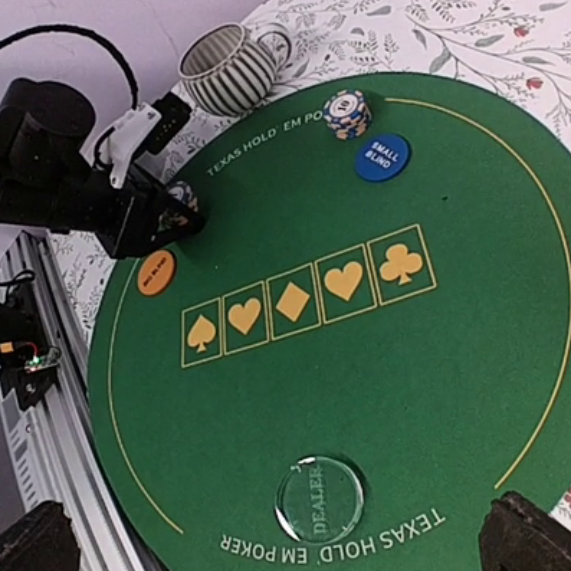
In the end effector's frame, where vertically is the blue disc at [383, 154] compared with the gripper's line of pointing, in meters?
0.014 metres up
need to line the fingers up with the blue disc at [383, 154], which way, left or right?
right
